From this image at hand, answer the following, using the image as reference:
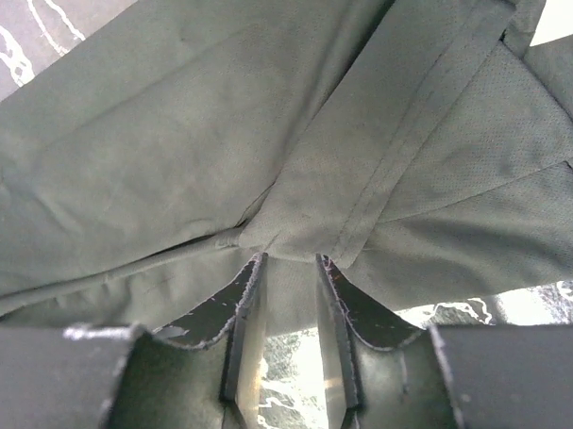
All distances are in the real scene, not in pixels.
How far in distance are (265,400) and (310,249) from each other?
0.170 m

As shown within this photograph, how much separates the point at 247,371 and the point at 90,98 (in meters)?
0.196

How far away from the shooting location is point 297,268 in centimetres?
24.0

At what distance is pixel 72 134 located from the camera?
9.16 inches

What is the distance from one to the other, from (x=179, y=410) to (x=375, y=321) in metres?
0.046

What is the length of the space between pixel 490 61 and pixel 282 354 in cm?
23.6

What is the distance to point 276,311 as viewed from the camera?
0.264m

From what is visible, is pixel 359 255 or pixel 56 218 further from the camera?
pixel 56 218

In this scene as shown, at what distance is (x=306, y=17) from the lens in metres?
0.169

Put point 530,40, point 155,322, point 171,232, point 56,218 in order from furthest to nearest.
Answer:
point 155,322 > point 56,218 > point 171,232 > point 530,40

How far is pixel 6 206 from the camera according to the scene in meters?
0.280

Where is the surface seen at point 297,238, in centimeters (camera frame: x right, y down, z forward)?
(0.7, 1.5, 22.9)

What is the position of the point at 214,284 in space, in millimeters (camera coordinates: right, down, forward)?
(-51, 50, 266)

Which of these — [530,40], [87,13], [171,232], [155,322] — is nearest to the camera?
[530,40]

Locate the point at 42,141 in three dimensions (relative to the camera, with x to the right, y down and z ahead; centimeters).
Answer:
(-15.8, -4.7, 24.1)

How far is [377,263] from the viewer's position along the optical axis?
22.4 centimetres

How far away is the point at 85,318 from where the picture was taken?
1.069 ft

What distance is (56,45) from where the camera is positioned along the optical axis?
207mm

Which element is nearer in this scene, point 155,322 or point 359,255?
point 359,255

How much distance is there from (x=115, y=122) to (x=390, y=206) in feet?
0.550

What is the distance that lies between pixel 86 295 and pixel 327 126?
0.250 metres

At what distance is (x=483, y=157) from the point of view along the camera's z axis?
17.9 cm

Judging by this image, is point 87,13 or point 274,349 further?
point 274,349
